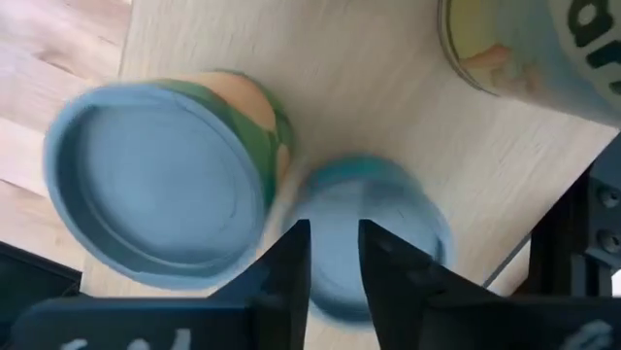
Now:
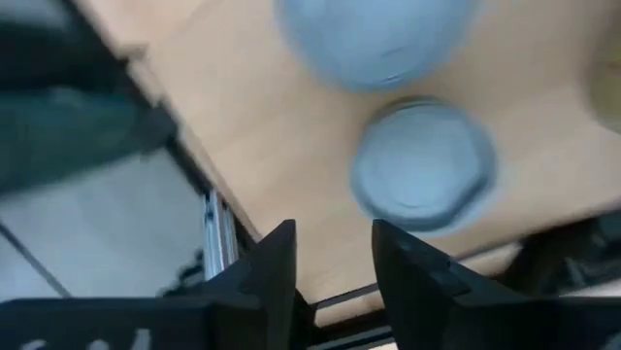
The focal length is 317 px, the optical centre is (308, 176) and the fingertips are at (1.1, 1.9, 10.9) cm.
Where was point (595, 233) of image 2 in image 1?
[591, 192]
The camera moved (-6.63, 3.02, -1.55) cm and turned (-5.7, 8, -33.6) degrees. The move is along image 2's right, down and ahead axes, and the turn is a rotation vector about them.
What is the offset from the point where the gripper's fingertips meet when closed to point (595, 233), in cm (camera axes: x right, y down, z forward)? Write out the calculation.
Match in image 1: (591, 192)
Lens distortion: small
With the camera's turn undone = (591, 192) rotated by (5.7, -8, 33.6) degrees = (477, 287)
Shift in x = 477 − 595 = -118 px
Pixels from centre = 477 − 308 = 169 px
Depth = (focal length × move right − pixels from centre × move ahead) / shift = (317 × (-6.63) − 169 × (-1.55)) / (-118) = (-2101.71 − (-261.95)) / (-118) = -1839.76 / (-118) = 15.6 cm
Right of the camera ≈ 14.3 cm
Down from the camera ≈ 2.8 cm
Offset = (right, down, depth) − fingertips = (14.3, 2.8, 15.6) − (1.1, 1.9, 10.9) = (13.2, 0.9, 4.7) cm
If I closed now, would that point be between the fingertips? no
